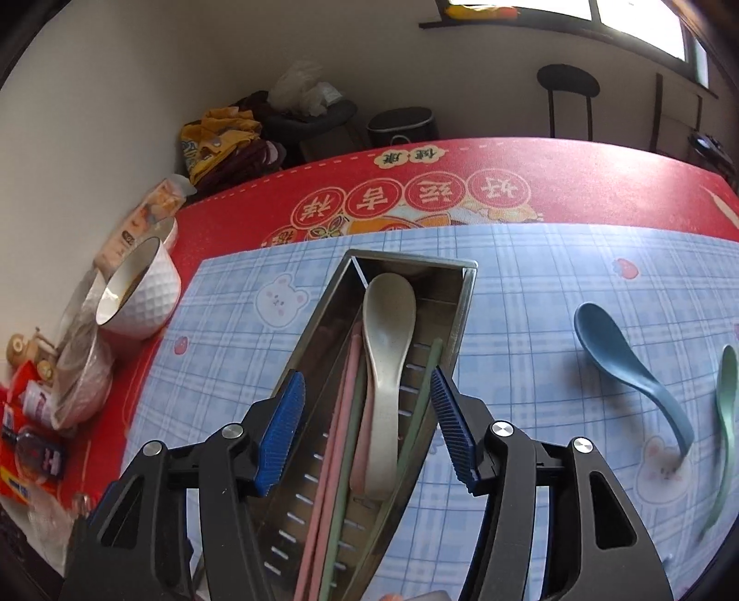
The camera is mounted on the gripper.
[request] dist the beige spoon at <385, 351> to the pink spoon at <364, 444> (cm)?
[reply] 6.0 cm
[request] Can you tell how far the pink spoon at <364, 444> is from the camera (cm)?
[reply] 14.7 cm
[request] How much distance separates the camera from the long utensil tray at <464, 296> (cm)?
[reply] 16.2 cm
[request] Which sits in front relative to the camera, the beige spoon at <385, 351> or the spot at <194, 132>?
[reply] the beige spoon at <385, 351>
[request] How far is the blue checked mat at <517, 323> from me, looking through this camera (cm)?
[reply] 18.2 cm
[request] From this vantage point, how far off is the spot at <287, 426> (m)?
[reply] 0.091 m
